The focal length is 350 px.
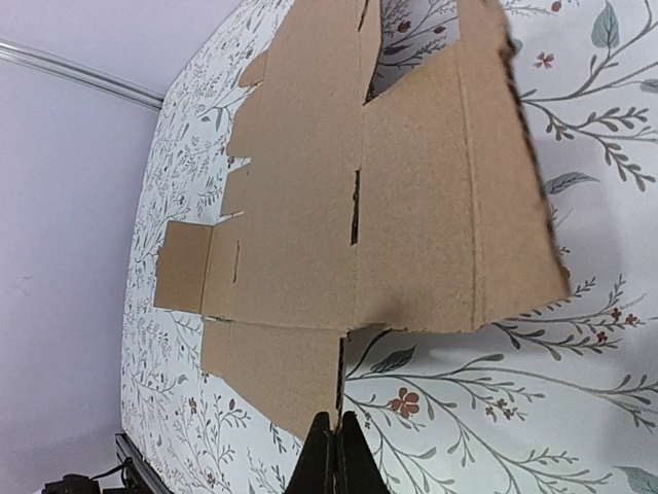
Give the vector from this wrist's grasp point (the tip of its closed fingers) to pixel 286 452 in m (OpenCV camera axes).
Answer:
(-0.030, 0.085, 0.110)

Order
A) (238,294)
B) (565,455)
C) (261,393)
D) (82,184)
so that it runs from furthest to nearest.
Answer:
(82,184) → (238,294) → (261,393) → (565,455)

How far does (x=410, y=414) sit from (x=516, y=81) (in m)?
0.168

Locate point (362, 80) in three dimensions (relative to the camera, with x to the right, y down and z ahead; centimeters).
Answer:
(1.5, -7.5, 14.8)

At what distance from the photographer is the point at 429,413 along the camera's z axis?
0.144 meters

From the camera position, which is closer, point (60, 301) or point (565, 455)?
point (565, 455)

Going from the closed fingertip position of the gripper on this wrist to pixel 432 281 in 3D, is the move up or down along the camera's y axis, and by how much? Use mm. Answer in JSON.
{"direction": "up", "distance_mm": 42}

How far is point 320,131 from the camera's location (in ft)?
0.572

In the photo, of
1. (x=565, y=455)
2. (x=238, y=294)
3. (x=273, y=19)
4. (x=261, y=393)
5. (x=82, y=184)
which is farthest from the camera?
(x=82, y=184)

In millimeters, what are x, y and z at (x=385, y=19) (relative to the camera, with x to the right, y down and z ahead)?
(39, -163, 216)

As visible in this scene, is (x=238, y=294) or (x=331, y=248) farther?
(x=238, y=294)

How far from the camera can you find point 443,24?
0.582 ft

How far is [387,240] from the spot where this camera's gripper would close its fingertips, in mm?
62

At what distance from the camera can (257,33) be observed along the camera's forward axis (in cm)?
37.4

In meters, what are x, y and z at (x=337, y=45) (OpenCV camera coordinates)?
(0.004, -0.113, 0.178)

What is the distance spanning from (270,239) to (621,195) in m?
0.179

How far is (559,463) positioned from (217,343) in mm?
243

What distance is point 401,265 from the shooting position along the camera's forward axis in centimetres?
10.9

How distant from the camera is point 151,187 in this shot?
0.562 m

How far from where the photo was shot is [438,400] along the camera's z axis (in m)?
0.143

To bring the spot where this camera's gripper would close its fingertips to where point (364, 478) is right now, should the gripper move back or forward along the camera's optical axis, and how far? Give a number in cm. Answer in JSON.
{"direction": "back", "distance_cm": 3.1}

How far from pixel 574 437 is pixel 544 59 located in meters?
0.167

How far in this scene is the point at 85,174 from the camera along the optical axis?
58.5cm

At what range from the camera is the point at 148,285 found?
468 millimetres

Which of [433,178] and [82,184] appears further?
[82,184]

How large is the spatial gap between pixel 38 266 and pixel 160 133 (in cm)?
35.3

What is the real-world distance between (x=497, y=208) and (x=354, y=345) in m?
0.121
